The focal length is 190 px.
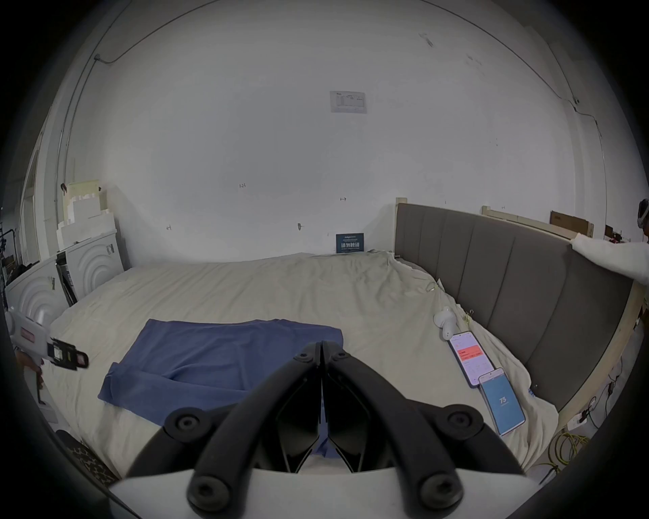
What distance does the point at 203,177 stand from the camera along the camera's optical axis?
3.303 ft

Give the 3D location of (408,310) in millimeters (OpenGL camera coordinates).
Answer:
(255, -154, -538)

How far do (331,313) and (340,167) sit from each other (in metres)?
0.868

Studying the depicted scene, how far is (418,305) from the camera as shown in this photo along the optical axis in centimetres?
55.3

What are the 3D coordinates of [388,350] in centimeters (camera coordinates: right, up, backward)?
(15.2, -21.4, -40.8)

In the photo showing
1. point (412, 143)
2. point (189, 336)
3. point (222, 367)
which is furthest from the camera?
point (412, 143)

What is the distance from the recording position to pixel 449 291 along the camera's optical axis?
0.562m

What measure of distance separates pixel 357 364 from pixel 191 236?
1.415 meters

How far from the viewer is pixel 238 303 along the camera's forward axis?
2.078 ft

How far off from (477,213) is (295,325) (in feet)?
5.053

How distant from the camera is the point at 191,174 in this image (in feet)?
3.247

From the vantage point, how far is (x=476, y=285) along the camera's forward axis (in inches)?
16.90

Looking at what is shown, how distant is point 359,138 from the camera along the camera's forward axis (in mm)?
1001

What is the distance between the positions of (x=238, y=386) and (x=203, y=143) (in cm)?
133.2

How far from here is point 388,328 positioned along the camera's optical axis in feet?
1.561

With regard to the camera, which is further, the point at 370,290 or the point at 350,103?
the point at 350,103

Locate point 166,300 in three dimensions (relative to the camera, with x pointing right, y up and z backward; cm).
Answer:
(-66.8, -17.2, -61.9)

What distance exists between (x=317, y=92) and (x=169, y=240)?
142.9 centimetres

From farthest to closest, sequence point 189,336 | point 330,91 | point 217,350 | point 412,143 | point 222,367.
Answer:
point 412,143 → point 330,91 → point 189,336 → point 217,350 → point 222,367

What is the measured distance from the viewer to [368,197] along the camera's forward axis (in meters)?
1.119

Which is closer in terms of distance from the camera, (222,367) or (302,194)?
(222,367)

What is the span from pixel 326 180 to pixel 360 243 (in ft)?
1.469

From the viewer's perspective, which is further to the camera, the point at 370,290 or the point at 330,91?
the point at 330,91
